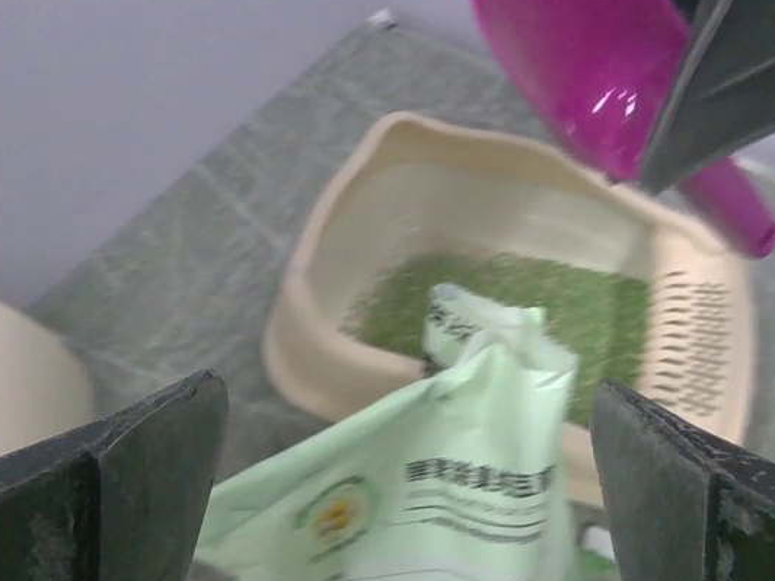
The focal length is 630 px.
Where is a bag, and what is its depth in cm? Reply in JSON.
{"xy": [389, 533], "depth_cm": 32.3}
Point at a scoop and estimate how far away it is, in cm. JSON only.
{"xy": [581, 24], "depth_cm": 19.8}
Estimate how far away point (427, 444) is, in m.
0.32
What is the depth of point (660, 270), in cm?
52.4
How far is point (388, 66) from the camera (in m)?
0.80
